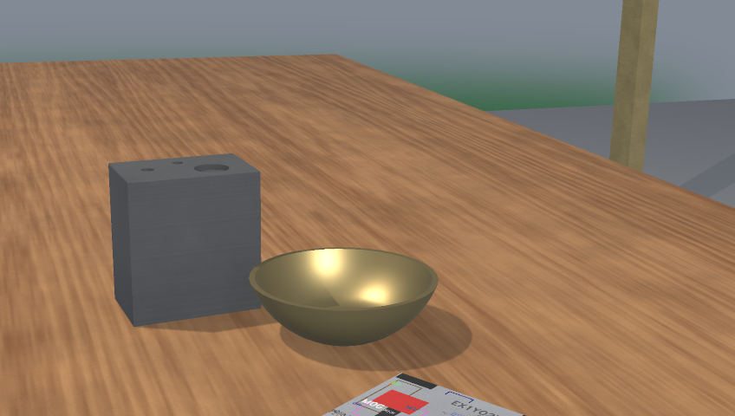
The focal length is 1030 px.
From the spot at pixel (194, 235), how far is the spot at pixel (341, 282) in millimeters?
89
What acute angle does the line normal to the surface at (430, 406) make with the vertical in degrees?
0
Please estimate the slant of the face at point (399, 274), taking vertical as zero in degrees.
30
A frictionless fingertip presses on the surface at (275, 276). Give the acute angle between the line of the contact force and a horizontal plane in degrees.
30
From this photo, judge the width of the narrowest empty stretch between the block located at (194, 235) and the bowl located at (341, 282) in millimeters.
5
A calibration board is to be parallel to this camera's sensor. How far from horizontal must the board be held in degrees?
74
